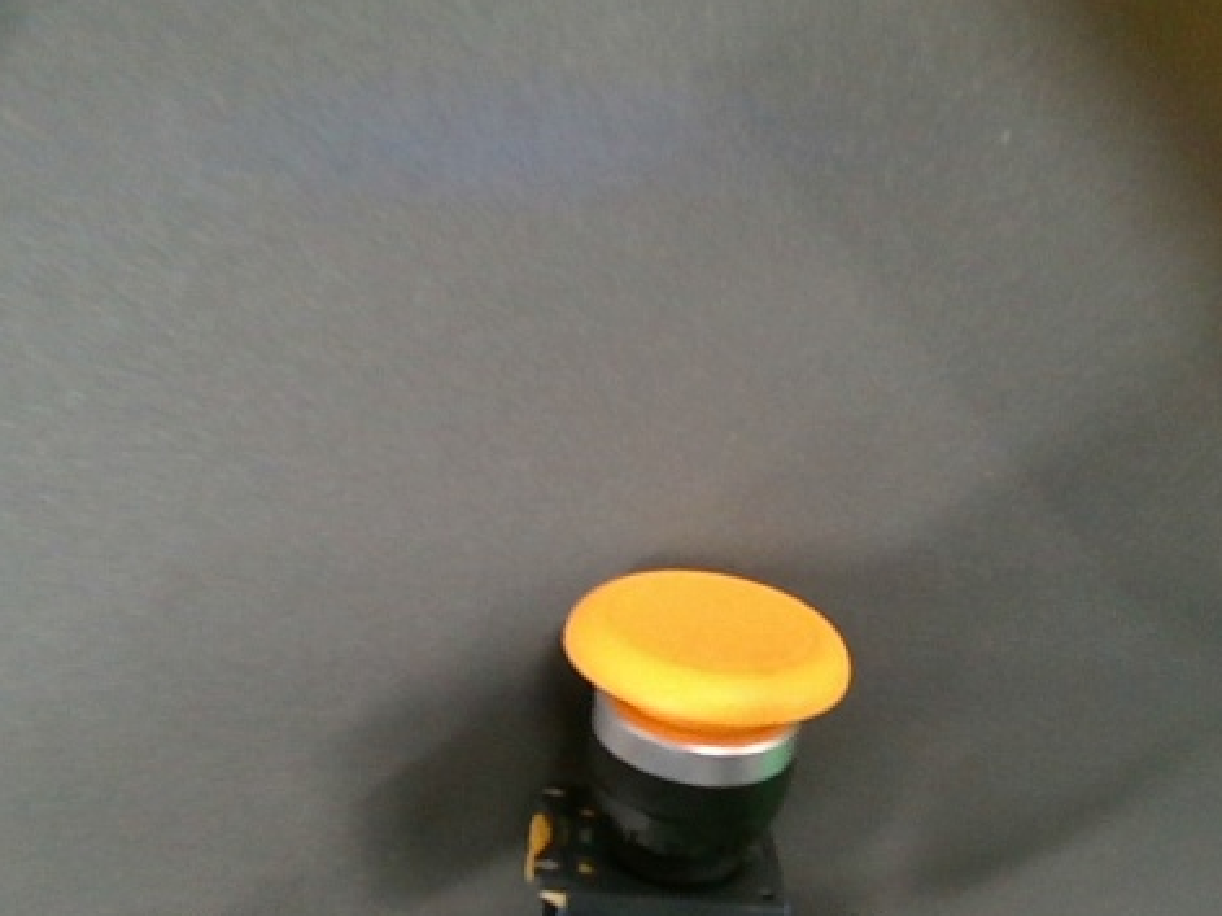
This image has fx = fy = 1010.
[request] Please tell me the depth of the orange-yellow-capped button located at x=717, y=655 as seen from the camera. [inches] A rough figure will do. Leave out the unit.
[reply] 5
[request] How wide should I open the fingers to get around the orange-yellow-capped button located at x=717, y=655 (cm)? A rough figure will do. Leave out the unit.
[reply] 4
